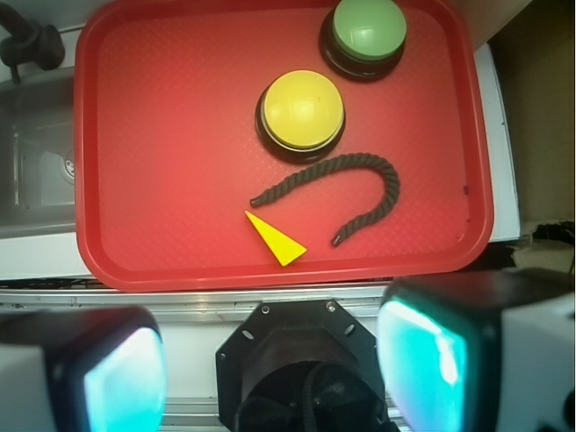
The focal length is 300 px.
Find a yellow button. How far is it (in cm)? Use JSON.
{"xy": [302, 112], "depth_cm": 26.7}
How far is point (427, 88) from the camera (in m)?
0.308
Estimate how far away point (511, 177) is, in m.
0.310
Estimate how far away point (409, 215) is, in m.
0.301
